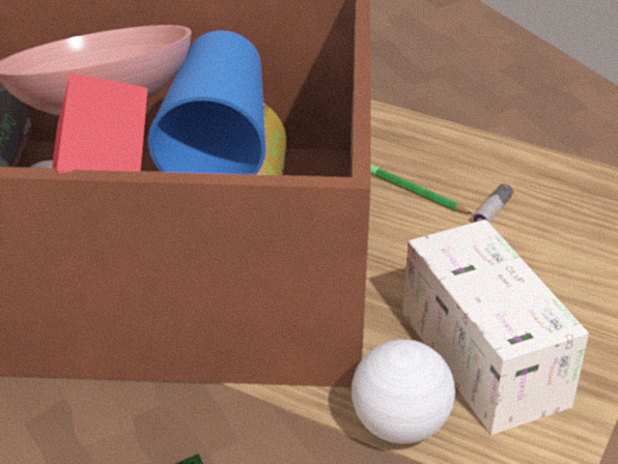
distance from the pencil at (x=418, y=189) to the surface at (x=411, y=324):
16.4 centimeters
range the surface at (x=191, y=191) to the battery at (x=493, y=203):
33.1 centimeters
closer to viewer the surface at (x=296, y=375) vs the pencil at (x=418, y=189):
The surface at (x=296, y=375)
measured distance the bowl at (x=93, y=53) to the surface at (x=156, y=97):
8.7 centimeters
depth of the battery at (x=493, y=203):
91.5 centimeters
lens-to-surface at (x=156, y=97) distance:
96.9 centimeters
